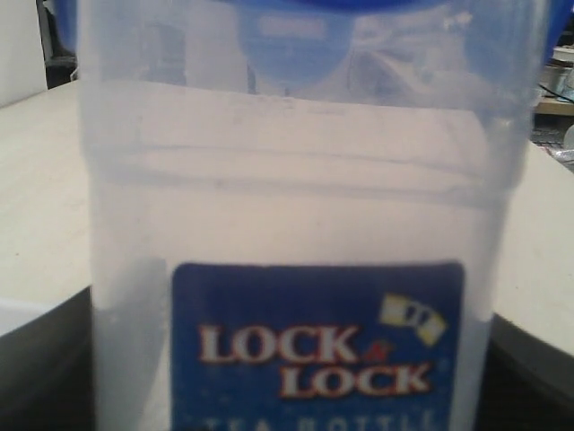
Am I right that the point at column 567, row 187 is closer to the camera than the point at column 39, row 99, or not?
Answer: Yes.
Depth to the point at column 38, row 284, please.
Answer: Roughly 0.253 metres.
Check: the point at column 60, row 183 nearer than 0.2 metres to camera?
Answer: No.
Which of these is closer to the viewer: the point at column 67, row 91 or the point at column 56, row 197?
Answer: The point at column 56, row 197 is the nearer one.
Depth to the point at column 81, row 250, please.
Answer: Around 0.287 metres.
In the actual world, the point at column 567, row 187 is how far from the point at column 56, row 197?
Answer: My estimate is 0.477 metres.
